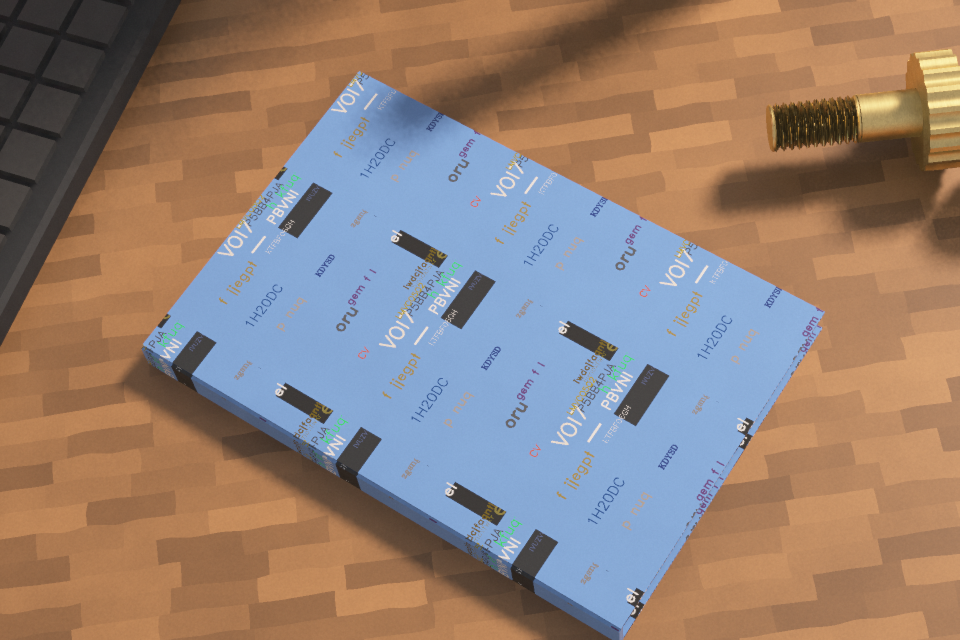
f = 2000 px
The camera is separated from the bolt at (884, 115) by 63.8 centimetres.
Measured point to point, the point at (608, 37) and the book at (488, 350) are 13.2 centimetres apart.
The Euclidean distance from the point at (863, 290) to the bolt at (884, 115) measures 5.6 centimetres.
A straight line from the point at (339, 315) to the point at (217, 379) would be 4.3 centimetres long.
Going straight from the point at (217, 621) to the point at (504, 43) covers 22.5 centimetres.
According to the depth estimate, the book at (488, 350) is 62.6 centimetres from the camera.
